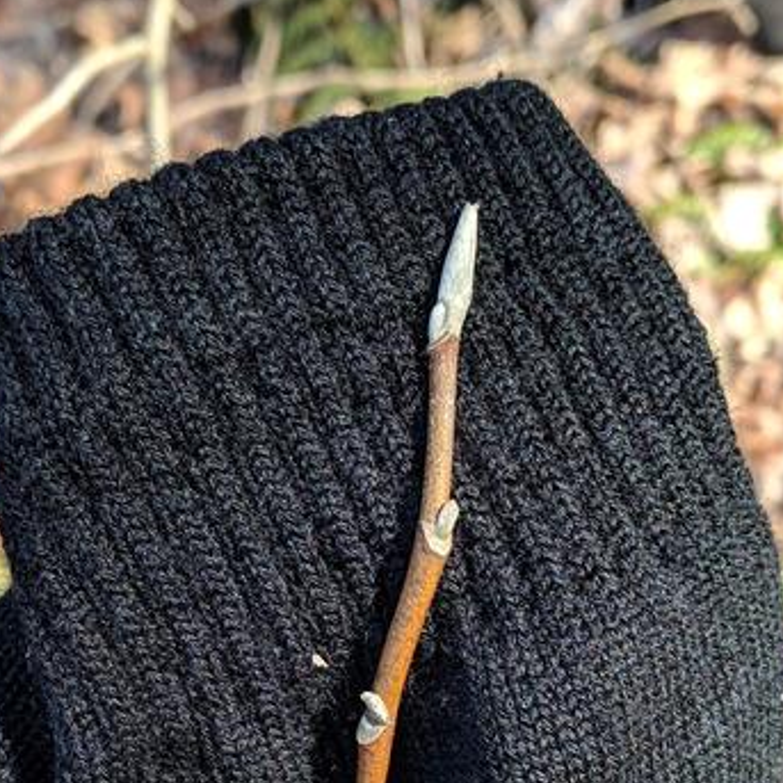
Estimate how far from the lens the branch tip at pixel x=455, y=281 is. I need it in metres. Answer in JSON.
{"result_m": 0.262}
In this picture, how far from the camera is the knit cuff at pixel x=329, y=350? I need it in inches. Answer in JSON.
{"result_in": 10.5}
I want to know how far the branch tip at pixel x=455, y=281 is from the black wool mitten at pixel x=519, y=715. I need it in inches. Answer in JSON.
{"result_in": 2.0}
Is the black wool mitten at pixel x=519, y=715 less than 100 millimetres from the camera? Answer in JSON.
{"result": false}
